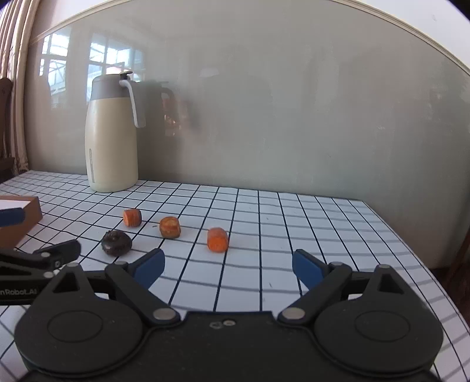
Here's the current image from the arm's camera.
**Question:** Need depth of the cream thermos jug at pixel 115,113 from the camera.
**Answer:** 40.3 centimeters

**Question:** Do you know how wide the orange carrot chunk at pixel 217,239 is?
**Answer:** 2.9 centimeters

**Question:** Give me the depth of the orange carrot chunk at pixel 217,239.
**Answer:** 29.2 centimeters

